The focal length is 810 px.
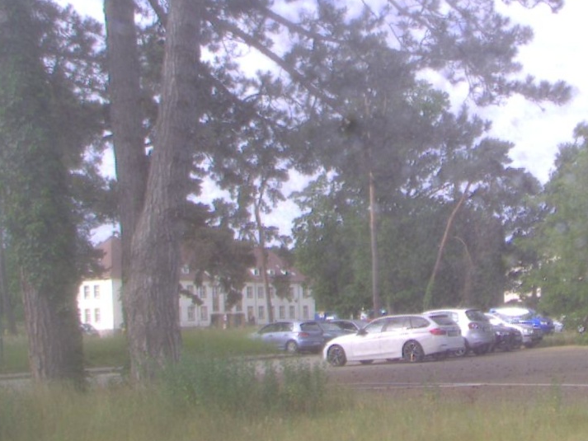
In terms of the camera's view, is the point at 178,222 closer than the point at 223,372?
No

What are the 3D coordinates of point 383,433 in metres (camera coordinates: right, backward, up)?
(0.77, -6.95, -1.78)

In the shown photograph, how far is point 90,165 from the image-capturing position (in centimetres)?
6703

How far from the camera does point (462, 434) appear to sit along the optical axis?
667 centimetres

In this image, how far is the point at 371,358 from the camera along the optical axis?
24347 millimetres

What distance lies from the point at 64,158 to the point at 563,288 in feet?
73.1

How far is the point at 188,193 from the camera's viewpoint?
12.6m

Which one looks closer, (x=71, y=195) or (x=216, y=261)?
(x=71, y=195)

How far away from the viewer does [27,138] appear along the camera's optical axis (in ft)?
40.0

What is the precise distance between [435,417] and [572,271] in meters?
21.1

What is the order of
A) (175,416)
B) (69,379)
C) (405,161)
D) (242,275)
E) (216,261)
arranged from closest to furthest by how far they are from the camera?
(175,416), (69,379), (405,161), (242,275), (216,261)

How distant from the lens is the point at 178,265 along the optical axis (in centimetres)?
1226

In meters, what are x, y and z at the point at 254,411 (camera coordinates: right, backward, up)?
(-0.42, -8.72, -1.97)

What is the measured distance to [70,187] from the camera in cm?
1267

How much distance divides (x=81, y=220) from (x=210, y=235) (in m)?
27.3

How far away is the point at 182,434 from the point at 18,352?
23276 mm

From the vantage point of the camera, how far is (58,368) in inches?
468

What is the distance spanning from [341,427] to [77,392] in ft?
12.8

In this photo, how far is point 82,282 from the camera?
40.3 feet

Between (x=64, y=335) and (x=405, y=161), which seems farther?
(x=405, y=161)

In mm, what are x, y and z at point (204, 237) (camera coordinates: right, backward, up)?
(-4251, -41924, -885)

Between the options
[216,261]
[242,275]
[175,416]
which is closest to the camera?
[175,416]

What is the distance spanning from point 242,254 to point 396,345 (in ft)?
57.3
